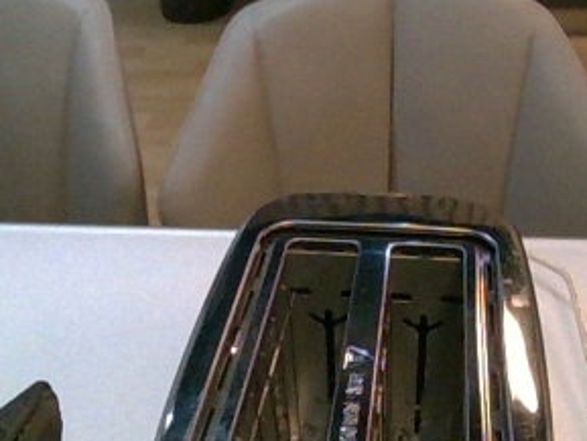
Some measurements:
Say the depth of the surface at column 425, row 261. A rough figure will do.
Estimated at 42 centimetres.
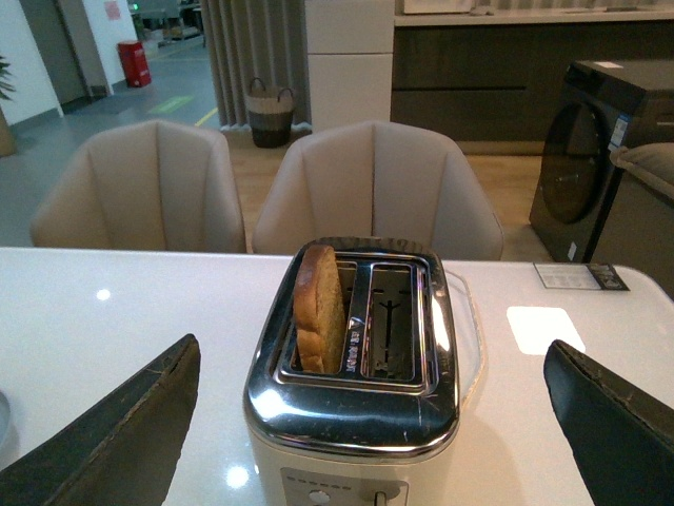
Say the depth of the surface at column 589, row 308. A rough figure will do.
Estimated at 66 centimetres.
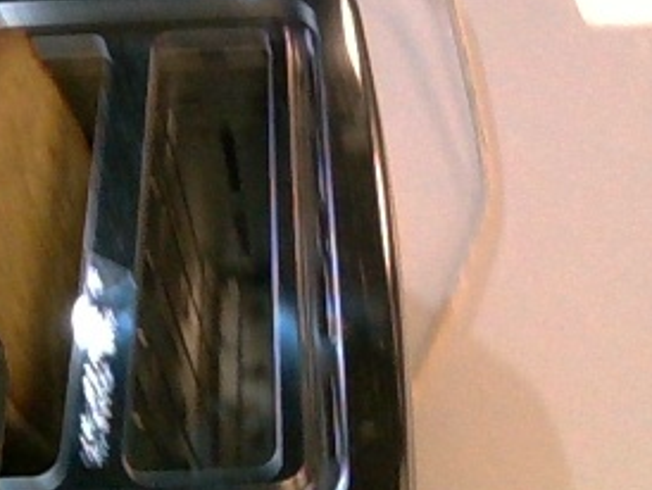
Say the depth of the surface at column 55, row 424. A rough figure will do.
Estimated at 25 centimetres.
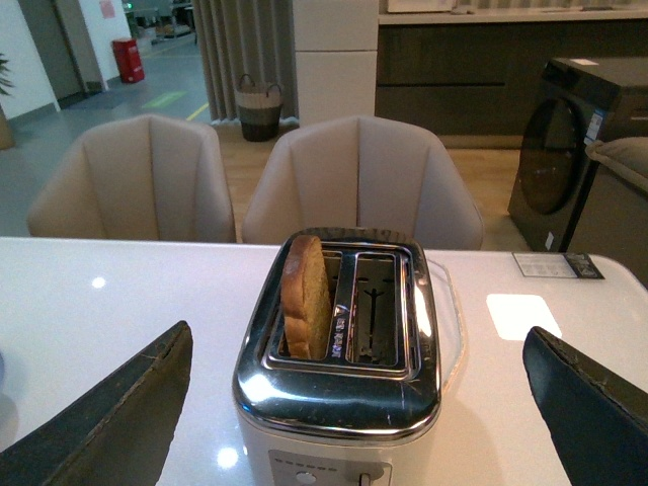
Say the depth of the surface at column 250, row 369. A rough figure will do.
Estimated at 30 centimetres.
